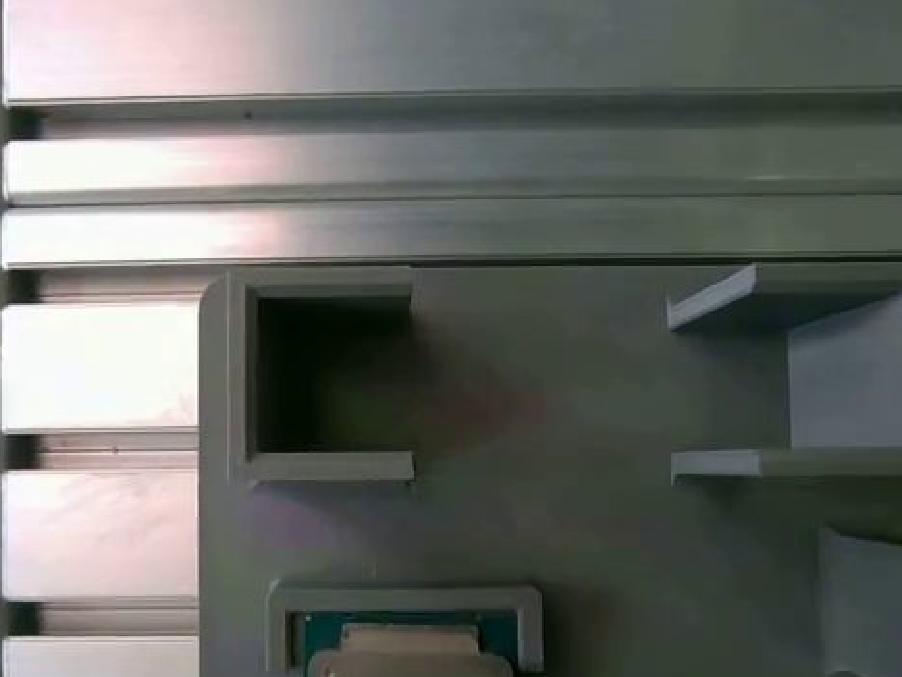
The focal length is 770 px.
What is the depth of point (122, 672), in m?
0.181
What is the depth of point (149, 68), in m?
0.184
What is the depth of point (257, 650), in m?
0.172
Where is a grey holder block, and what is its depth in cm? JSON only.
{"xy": [856, 323], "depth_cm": 14.9}
